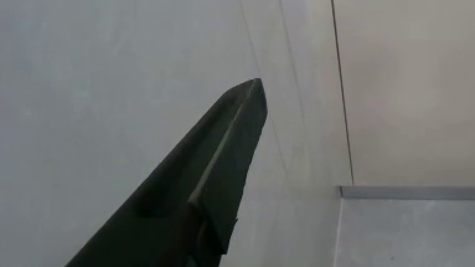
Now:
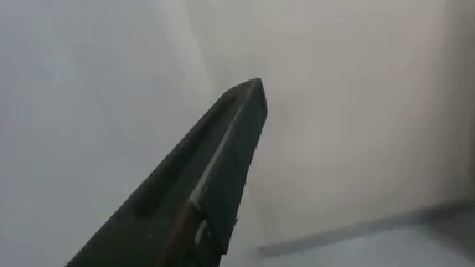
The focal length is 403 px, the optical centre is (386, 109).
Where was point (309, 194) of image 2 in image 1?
[398, 145]
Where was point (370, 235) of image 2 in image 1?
[448, 201]
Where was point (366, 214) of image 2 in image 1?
[449, 178]
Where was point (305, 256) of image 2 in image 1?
[381, 206]
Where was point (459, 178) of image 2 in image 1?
out of view
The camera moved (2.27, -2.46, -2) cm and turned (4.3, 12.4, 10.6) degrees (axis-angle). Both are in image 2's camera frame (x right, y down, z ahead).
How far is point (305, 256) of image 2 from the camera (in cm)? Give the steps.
In image 1: (381, 206)
Lens distortion: small
With the camera's turn undone = (381, 206) rotated by (-4.3, -12.4, -10.6) degrees = (313, 249)
Shift in x = 313 - 305 = 8 px, too small to triangulate
Depth ≈ 83.2 cm
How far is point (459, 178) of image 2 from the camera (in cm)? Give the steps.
In image 1: out of view, so can't triangulate
Depth ≈ 80.8 cm
